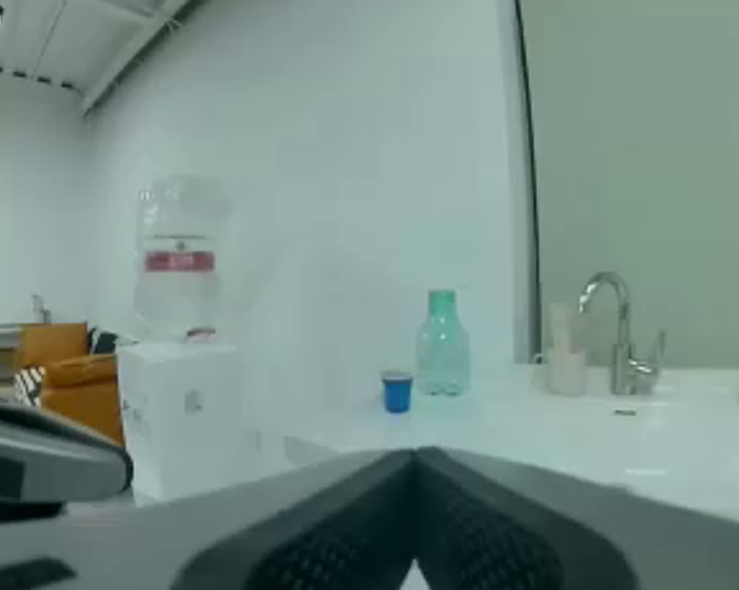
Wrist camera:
I'm wondering how far point (116,62) is from point (701,350). Report lengths in centimeters. Number only.

389

Between point (162,437) and point (291,178), how far is it? Report lengths in centimeters. Number only.

94

How far does point (78,157) lie from the point of view of this shot? Report lengths in centimeters. Number only.

329

Can you tell how far point (291,178) is from the camera? Report lengths in centimeters. Number only.

137

Check whether the distance from the camera to point (701,350) exceeds 200 centimeters.

no

